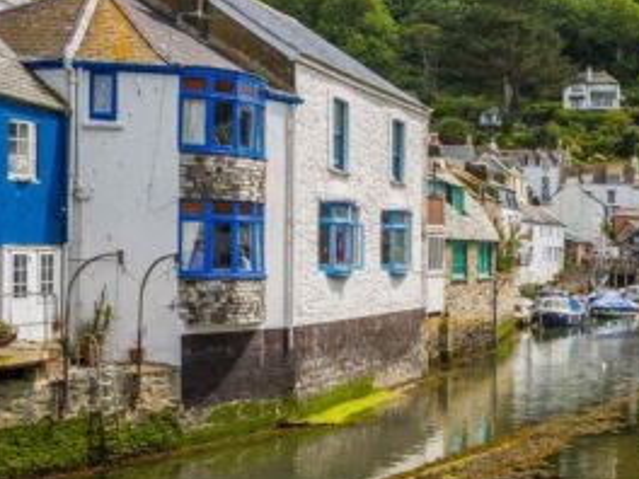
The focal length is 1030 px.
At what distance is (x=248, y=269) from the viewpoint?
24455 millimetres

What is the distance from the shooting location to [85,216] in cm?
2416

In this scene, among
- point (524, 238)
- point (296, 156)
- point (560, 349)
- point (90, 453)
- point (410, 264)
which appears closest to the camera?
point (90, 453)

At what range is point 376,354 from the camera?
31244 millimetres

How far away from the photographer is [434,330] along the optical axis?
128 feet

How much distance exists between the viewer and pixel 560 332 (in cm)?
5708

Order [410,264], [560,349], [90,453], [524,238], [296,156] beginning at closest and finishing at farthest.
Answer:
[90,453]
[296,156]
[410,264]
[560,349]
[524,238]

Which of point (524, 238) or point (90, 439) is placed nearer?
point (90, 439)

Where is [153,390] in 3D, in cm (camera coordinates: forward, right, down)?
(2339, -347, 330)

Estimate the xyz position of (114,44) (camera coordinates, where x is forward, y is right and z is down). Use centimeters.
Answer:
(2462, -439, -432)

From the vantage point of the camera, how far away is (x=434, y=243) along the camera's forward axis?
3864 cm

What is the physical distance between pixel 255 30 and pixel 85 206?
21.7 feet

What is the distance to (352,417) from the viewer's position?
1086 inches

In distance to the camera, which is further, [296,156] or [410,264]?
[410,264]

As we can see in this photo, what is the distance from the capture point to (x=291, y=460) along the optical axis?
2348cm

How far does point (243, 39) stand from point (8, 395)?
36.2 feet

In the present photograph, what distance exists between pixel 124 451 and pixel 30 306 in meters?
3.69

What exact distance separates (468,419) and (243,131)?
10.6m

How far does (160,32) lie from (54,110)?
3.71 metres

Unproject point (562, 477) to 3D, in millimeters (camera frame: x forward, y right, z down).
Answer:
(21584, 5228, 5189)

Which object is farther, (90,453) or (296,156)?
(296,156)

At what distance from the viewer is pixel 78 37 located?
24.7 m

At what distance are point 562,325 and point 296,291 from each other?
3652 centimetres
